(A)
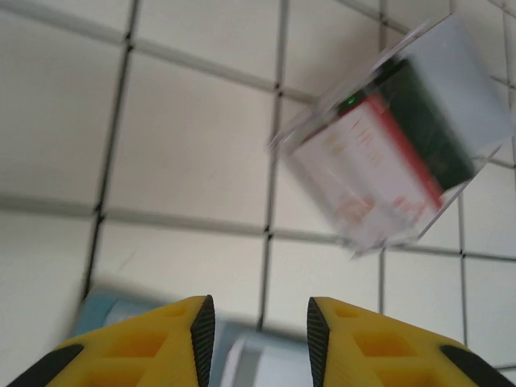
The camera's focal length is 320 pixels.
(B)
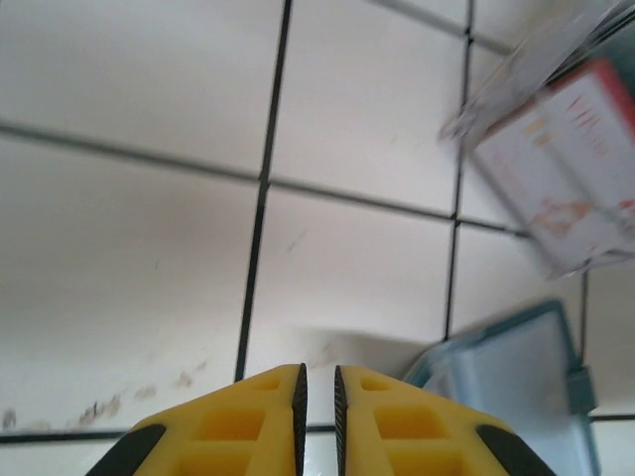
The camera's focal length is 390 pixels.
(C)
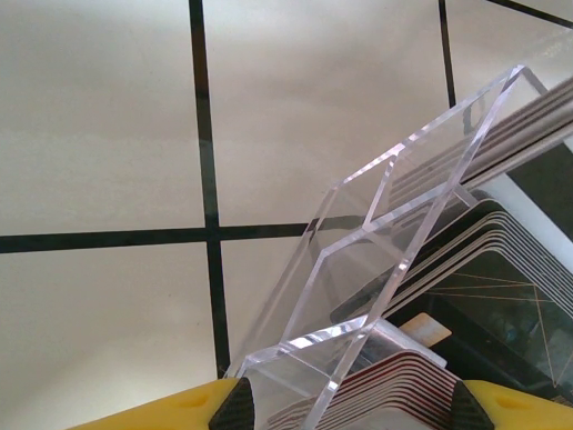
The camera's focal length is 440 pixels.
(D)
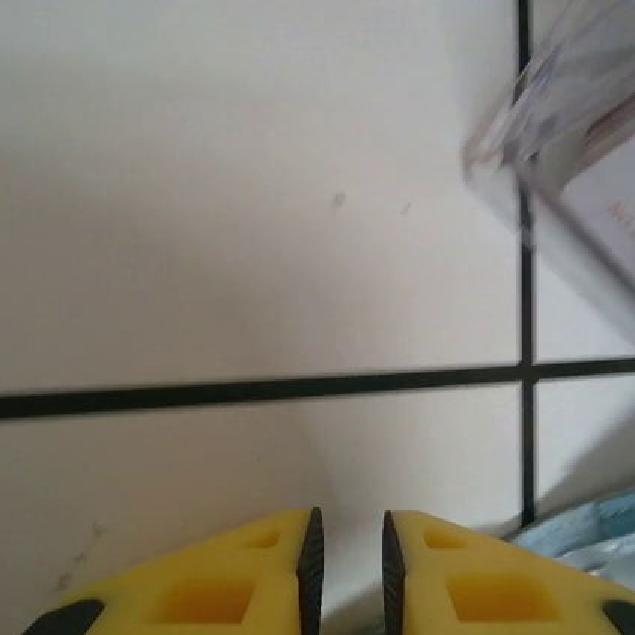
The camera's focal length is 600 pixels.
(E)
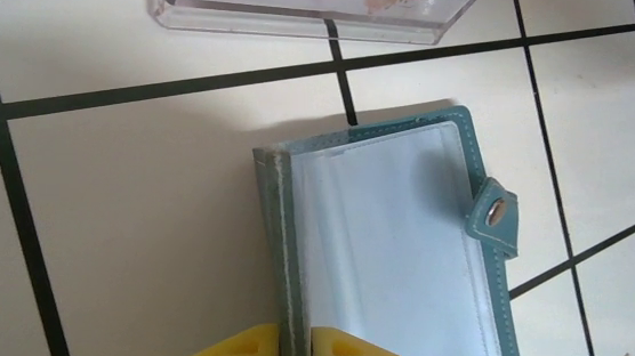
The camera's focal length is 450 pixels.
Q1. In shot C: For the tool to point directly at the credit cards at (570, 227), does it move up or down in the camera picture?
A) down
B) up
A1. B)

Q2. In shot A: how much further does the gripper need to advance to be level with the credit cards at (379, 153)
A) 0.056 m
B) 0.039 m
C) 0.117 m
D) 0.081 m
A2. C)

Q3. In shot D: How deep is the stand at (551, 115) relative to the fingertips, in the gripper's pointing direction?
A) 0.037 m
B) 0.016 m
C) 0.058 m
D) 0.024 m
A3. C)

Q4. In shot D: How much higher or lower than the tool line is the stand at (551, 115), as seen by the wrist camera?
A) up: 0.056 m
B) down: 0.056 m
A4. A)

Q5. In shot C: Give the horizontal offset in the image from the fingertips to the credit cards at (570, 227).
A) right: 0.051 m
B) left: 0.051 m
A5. A)

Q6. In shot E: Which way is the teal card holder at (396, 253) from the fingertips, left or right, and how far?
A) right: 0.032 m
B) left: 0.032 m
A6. A)

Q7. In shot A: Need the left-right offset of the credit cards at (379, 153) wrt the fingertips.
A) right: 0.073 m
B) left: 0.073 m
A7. A)

